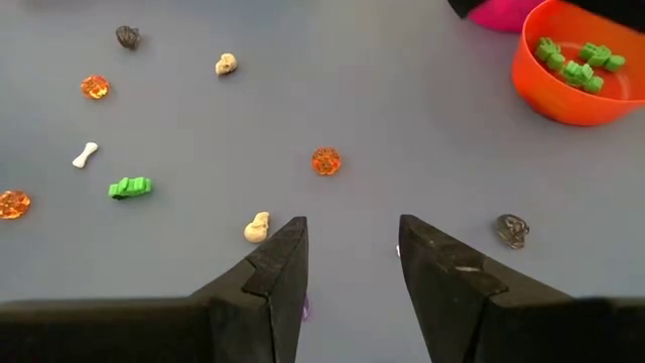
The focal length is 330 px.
Printed on a clear overhead transparency and flipped over, which side of the white bone would the pale skull show up on, left or right?
Answer:
left
Suppose the gripper grabbed at its current spot and missed the white bone; from the camera's view, was the white bone to the left or right of the miss?
Answer:
left
If you crop this photo a little at a time from the top edge, which of the white bone or the pale skull gets cut off first?
Answer:
the white bone
